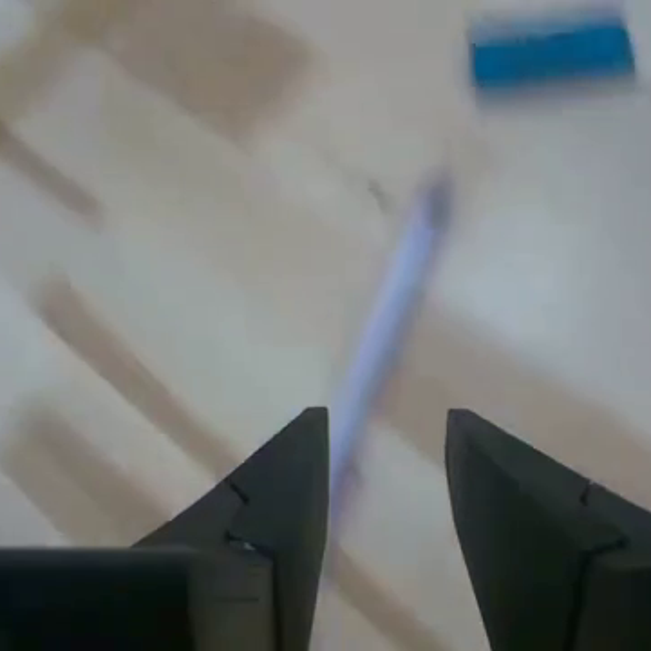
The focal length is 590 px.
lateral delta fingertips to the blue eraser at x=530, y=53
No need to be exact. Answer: right 5 centimeters
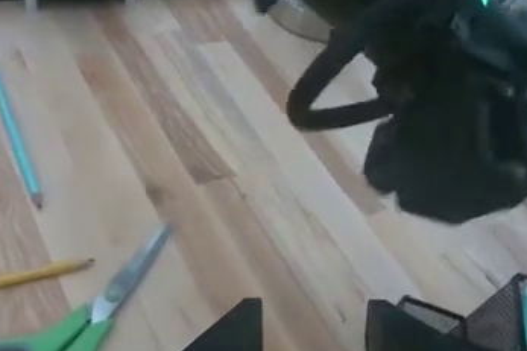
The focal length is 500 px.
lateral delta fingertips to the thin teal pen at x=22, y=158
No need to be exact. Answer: left 21 centimeters
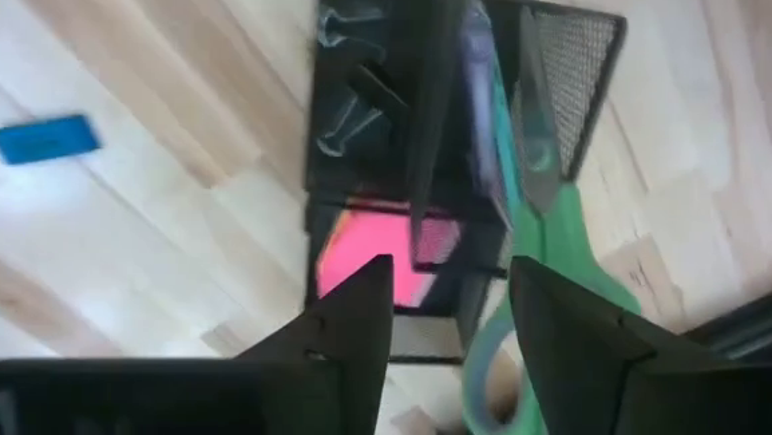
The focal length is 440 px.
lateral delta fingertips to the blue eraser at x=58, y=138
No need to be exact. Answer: left 20 centimeters
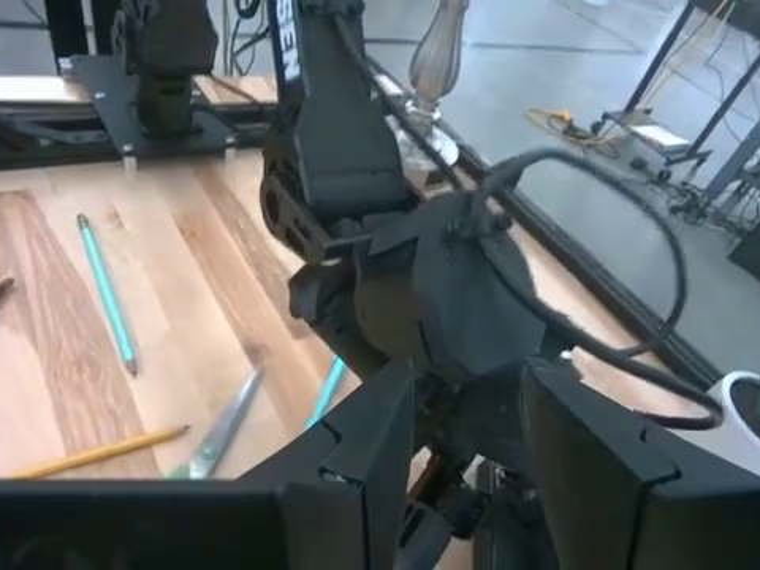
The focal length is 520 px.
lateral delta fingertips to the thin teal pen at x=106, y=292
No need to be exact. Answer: left 27 centimeters
